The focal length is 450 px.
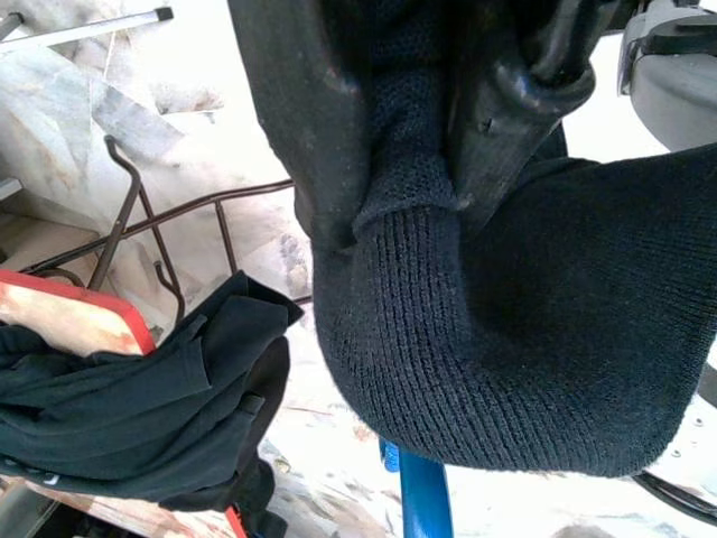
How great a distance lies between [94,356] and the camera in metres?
0.543

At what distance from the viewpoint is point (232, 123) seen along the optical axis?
3.446 ft

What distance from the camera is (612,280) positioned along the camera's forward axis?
8.2 centimetres

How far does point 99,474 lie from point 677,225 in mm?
633

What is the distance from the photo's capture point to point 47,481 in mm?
530

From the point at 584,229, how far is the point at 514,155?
4.2 centimetres

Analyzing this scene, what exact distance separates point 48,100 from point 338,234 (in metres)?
1.432

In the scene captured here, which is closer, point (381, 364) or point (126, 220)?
point (381, 364)

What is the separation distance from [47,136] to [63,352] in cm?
96.9

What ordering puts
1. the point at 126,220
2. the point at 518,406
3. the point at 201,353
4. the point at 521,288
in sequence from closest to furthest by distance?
the point at 518,406
the point at 521,288
the point at 201,353
the point at 126,220

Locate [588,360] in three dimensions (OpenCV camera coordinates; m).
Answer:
(0.038, 0.014, 0.072)

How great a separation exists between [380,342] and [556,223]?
0.057 meters

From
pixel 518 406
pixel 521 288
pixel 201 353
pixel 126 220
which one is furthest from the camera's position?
pixel 126 220

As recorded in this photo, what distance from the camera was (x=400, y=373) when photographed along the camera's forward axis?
0.062 m

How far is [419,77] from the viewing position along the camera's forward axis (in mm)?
63

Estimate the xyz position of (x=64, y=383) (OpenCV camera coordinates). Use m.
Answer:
(-0.344, 0.125, 0.516)

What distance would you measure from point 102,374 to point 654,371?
22.52 inches

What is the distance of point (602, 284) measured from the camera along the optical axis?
0.083 metres

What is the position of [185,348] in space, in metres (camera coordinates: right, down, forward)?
(-0.207, 0.085, 0.531)

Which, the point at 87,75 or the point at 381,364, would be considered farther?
the point at 87,75

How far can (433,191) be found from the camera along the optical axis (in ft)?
0.206

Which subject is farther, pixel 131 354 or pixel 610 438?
pixel 131 354

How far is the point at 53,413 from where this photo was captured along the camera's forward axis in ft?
1.660
